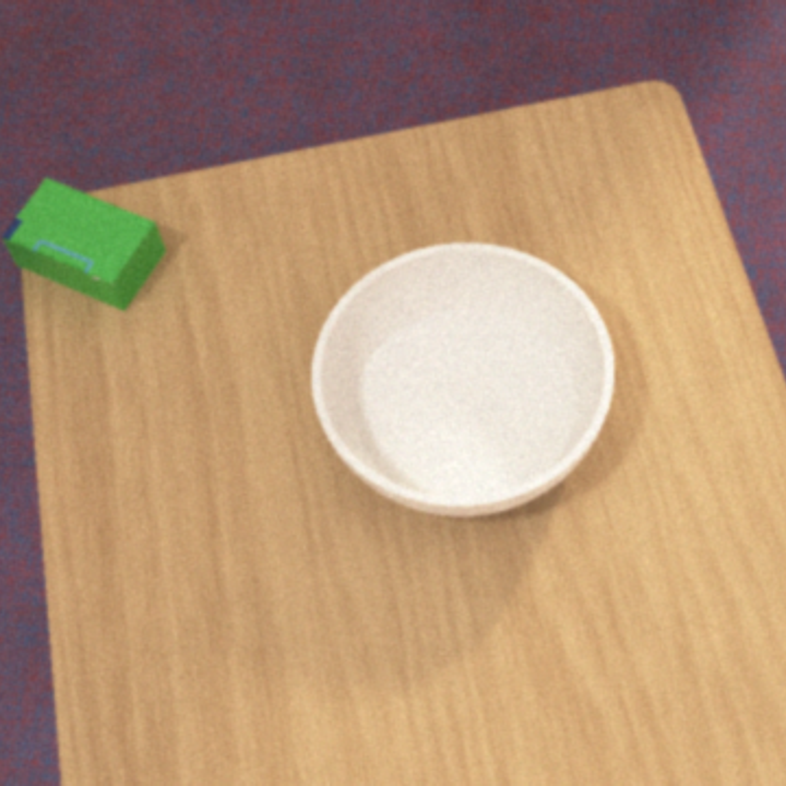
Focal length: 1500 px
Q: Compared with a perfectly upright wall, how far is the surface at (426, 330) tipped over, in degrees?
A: 89
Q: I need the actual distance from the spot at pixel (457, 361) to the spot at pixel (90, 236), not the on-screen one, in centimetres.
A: 18.2
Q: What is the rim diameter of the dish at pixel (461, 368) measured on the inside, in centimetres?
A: 12.3
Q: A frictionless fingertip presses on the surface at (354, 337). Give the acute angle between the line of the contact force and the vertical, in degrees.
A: 67
